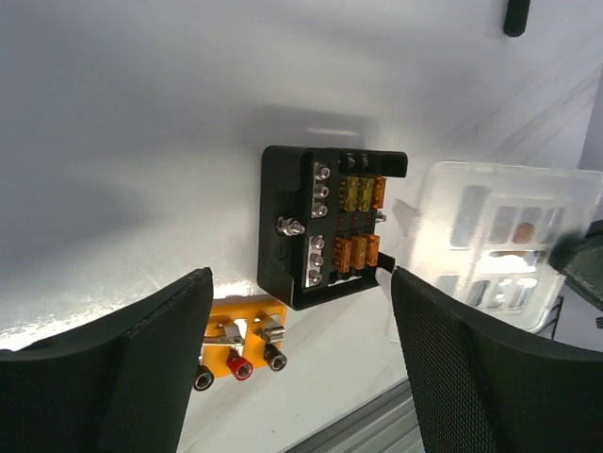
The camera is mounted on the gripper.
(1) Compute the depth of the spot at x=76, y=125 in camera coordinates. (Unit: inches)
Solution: ~5.8 in
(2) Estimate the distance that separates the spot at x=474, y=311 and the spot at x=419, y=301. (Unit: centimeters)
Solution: ~1.8 cm
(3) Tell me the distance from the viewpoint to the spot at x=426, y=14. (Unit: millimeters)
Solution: ~265 mm
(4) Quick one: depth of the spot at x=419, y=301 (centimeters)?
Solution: ~11.2 cm
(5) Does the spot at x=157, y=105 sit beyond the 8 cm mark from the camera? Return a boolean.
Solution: true
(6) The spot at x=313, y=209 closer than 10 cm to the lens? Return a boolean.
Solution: false
